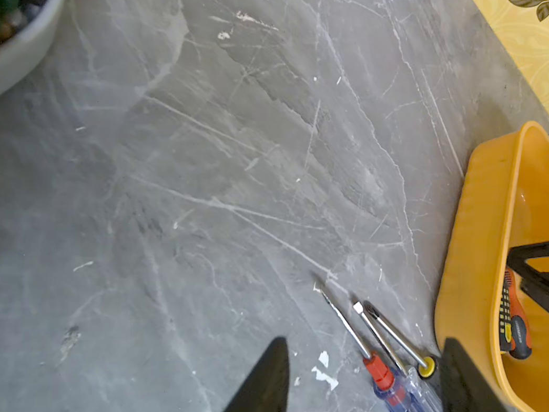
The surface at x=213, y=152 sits twenty-two centimetres from the camera.
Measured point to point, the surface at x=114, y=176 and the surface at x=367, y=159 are seventeen centimetres apart.
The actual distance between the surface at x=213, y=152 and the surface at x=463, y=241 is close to twenty-two centimetres.
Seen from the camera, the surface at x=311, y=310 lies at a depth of twenty-four centimetres.
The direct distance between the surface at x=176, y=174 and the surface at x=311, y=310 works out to eleven centimetres.
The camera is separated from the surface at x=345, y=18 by twenty-seven centimetres.
